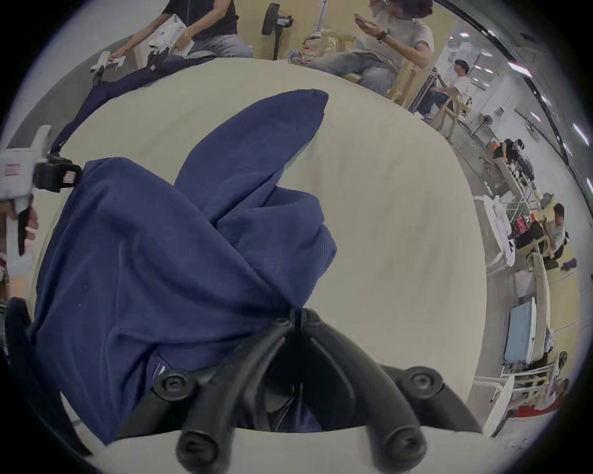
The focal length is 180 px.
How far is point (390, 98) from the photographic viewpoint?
0.628 m

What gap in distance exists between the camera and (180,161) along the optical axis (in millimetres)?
190

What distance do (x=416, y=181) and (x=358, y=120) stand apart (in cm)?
18.1

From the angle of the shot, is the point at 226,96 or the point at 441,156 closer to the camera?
the point at 226,96

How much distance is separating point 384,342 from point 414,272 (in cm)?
9.2

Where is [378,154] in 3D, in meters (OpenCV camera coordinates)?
(0.142, -0.144, 0.262)

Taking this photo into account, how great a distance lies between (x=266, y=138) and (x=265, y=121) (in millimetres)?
32

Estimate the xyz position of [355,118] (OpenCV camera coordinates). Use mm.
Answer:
(127, -256, 310)

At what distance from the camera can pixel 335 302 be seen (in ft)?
0.498

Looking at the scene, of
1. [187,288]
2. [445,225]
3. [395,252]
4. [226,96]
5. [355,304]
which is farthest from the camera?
[226,96]

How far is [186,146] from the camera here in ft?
0.667

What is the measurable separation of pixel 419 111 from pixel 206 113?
2.959 metres

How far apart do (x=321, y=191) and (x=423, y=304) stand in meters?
0.186

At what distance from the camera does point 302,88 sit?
34.7 centimetres

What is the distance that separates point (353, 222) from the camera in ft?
0.627

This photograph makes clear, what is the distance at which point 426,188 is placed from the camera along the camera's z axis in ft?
0.840

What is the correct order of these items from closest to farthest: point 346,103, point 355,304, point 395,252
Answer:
point 355,304 → point 395,252 → point 346,103

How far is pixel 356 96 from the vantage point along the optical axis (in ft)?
1.298

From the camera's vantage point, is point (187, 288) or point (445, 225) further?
point (445, 225)

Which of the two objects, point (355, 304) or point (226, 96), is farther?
point (226, 96)

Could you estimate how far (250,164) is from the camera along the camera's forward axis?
180 mm

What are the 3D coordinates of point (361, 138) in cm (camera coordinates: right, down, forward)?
(11.8, -17.9, 27.3)

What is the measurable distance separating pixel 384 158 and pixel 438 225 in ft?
0.472
